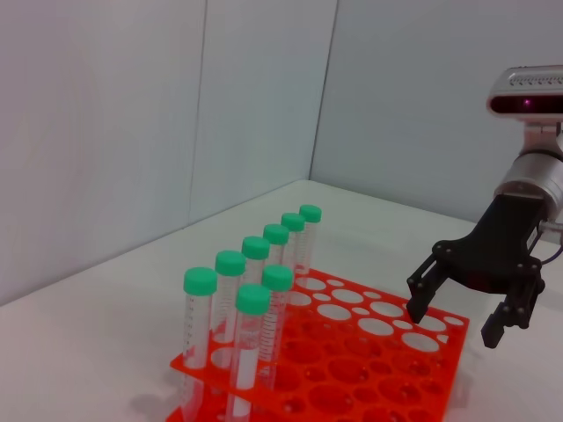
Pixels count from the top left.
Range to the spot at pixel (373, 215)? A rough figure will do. 86 cm.
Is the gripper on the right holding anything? No, its fingers are open and empty.
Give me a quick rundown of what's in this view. A red rack with round holes sits on a white surface, with clear green-capped tubes standing along its left side. A robot arm with a black two-finger gripper and a camera-like unit mounted on it comes in from the right. Plain pale panels stand behind the work area.
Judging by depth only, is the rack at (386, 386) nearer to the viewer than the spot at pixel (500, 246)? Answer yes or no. Yes.
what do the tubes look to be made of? They look like clear plastic.
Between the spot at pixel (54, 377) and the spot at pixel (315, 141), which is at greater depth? The spot at pixel (315, 141).
